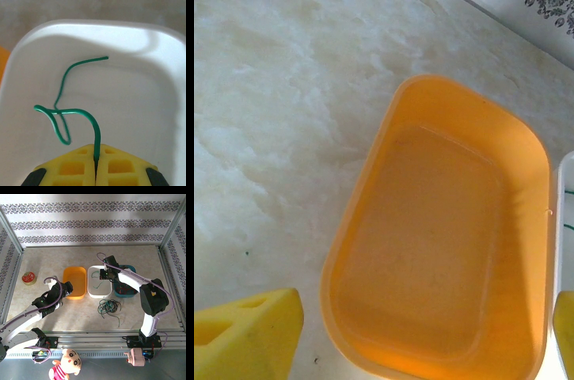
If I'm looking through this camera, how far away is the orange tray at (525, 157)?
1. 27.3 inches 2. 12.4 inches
2. 12.4 inches
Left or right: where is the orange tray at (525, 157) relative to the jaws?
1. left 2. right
2. right
